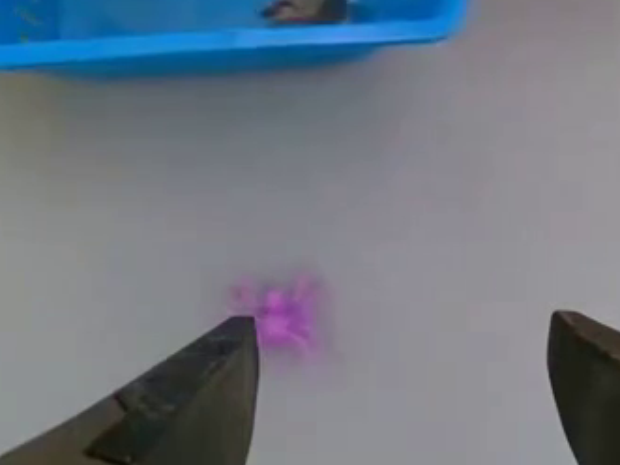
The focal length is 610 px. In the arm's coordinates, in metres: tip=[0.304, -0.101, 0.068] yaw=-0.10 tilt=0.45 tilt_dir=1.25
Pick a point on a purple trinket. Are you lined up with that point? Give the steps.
Purple trinket: pixel (285, 310)
Spot straight below the gripper: (353, 331)
Offset right in the image ≈ -0.020 m
Offset up in the image ≈ 0.006 m
Image right, in the arm's axes = (cos(yaw), sin(yaw)) = (cos(-0.10), sin(-0.10)) = (0.995, -0.100)
Image up, in the arm's axes = (-sin(yaw), cos(yaw)) = (0.100, 0.995)
Move = offset right × image right + offset up × image up = -0.020 × (0.995, -0.100) + 0.006 × (0.100, 0.995) = (-0.019, 0.008) m
Target = tip + move = (0.304, -0.101) + (-0.019, 0.008) = (0.285, -0.093) m
Distance to move = √((-0.019)² + 0.008²) = 0.021 m
Lined up (within 0.02 m)? 0.021 ≥ 0.02, so no
